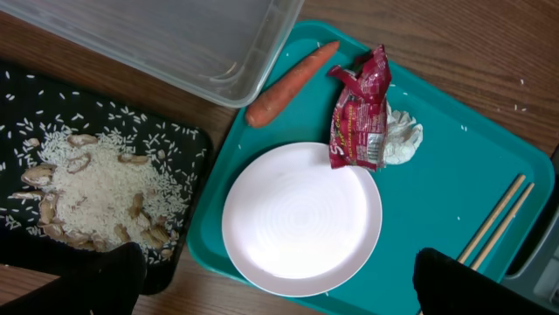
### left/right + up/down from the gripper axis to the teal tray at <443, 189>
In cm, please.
To center the teal tray at <443, 189> on the tool axis, the gripper moves 21.4 cm right and 12.7 cm down.

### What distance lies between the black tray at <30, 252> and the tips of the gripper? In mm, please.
343 mm, roughly.

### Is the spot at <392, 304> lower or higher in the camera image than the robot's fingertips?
In the camera image, the spot at <392, 304> appears lower than the robot's fingertips.

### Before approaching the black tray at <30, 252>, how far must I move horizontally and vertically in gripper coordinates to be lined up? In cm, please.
The gripper should go 26.7 cm left and 15.1 cm down.

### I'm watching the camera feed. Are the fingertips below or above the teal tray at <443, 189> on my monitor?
The fingertips appear below the teal tray at <443, 189> in the photo.

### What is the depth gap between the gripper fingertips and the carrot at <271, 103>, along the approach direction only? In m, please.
Something like 0.216 m.

